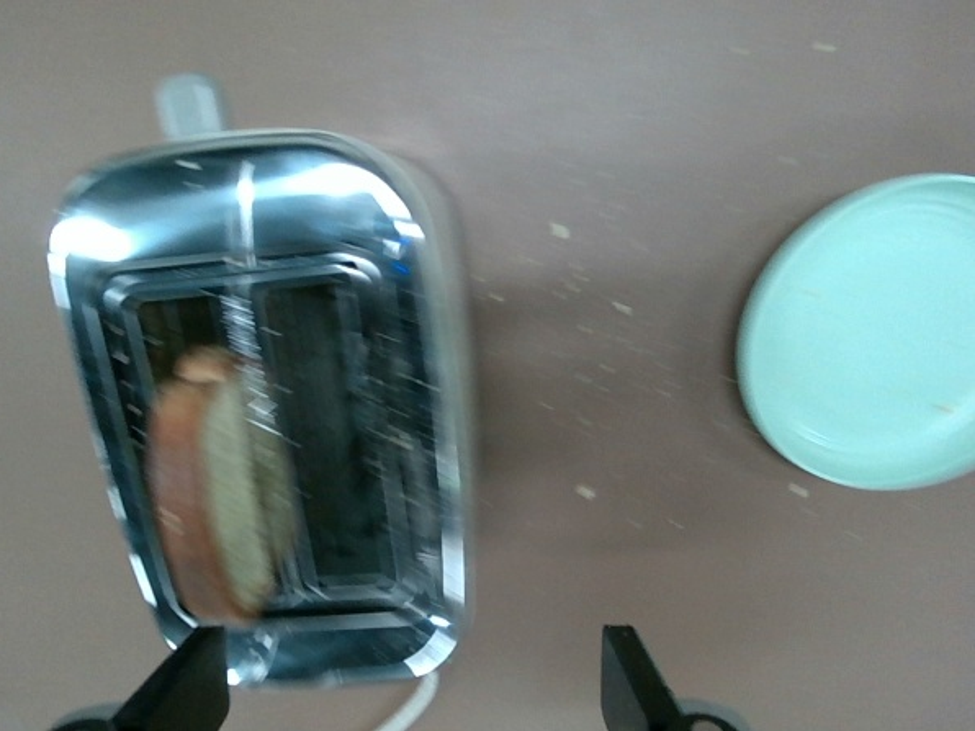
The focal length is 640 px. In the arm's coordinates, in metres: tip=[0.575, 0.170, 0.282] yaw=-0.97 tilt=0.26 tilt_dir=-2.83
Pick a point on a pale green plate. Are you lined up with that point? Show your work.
Pale green plate: at (856, 336)
Where the gripper would land: (450, 461)
Gap right in the picture ≈ 0.251 m
Gap up in the picture ≈ 0.010 m
Picture right, in the arm's axes = (cos(yaw), sin(yaw)) = (cos(-0.97), sin(-0.97)) = (0.565, -0.825)
Picture up, in the arm's axes = (-sin(yaw), cos(yaw)) = (0.825, 0.565)
Move = gap right × picture right + gap up × picture up = 0.251 × (0.565, -0.825) + 0.010 × (0.825, 0.565) = (0.150, -0.201) m
New position = tip + move = (0.575, 0.170) + (0.150, -0.201) = (0.725, -0.031) m
Length of the move = √(0.150² + (-0.201)²) = 0.251 m
Lined up (within 0.02 m)? 0.251 ≥ 0.02, so no
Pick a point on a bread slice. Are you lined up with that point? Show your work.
Bread slice: at (220, 502)
Where the gripper would land: (450, 461)
Gap right in the picture ≈ -0.081 m
Gap up in the picture ≈ 0.002 m
Picture right, in the arm's axes = (cos(yaw), sin(yaw)) = (cos(-0.97), sin(-0.97)) = (0.565, -0.825)
Picture up, in the arm's axes = (-sin(yaw), cos(yaw)) = (0.825, 0.565)
Move = gap right × picture right + gap up × picture up = -0.081 × (0.565, -0.825) + 0.002 × (0.825, 0.565) = (-0.044, 0.068) m
New position = tip + move = (0.575, 0.170) + (-0.044, 0.068) = (0.531, 0.238) m
Length of the move = √((-0.044)² + 0.068²) = 0.081 m
Lined up (within 0.02 m)? 0.081 ≥ 0.02, so no
